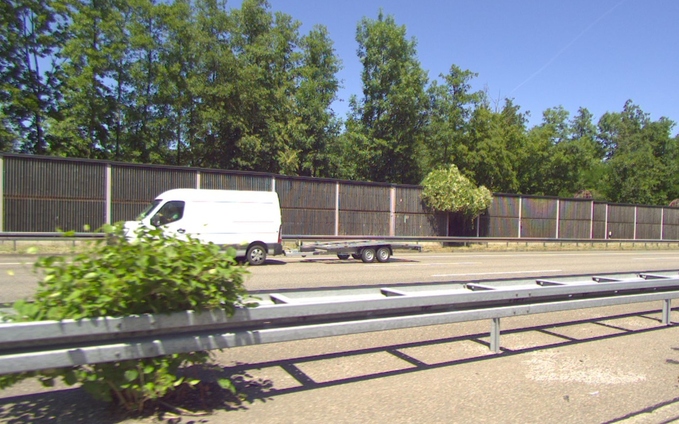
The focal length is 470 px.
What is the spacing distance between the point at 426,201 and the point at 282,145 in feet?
32.2

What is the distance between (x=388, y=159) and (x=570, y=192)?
61.1ft

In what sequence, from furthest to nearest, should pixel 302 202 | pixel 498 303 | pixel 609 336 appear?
pixel 302 202 → pixel 609 336 → pixel 498 303

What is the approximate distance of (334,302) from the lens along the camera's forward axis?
4.06m

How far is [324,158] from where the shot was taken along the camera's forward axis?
2973cm

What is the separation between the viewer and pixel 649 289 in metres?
6.67

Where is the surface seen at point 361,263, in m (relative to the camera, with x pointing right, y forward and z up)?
(0.74, 16.05, -1.70)

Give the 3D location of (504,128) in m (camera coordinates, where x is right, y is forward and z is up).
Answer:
(13.44, 38.36, 6.52)

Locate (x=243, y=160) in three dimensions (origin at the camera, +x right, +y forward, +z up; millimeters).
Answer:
(-5229, 25806, 2715)

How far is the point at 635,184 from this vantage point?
4567 cm

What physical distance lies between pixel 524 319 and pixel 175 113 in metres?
26.0

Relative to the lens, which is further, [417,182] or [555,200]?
[555,200]

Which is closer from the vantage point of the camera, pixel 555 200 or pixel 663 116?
pixel 555 200

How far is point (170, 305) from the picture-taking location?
11.2 feet

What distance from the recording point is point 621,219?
43.3 meters

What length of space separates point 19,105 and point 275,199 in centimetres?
1530

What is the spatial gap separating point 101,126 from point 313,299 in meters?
25.6

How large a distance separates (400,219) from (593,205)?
22219mm

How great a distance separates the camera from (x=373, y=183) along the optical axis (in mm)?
28753

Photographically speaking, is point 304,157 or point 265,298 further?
point 304,157

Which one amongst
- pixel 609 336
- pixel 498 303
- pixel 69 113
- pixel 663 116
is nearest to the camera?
pixel 498 303

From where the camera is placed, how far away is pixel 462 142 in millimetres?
34447

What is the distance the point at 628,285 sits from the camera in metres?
6.57
